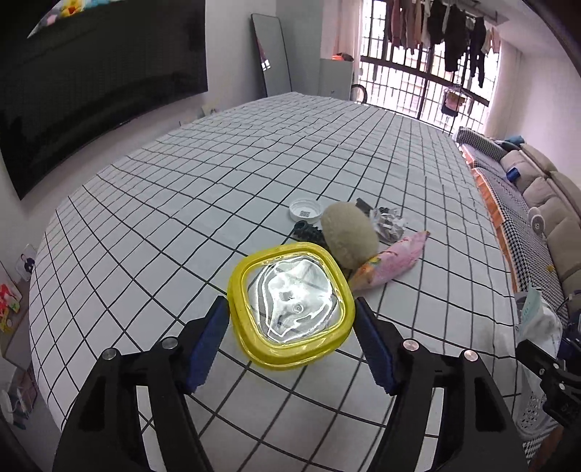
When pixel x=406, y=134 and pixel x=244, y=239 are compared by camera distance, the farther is pixel x=406, y=134.
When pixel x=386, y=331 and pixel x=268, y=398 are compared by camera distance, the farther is pixel x=268, y=398.
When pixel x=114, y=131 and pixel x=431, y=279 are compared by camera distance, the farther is pixel x=114, y=131.
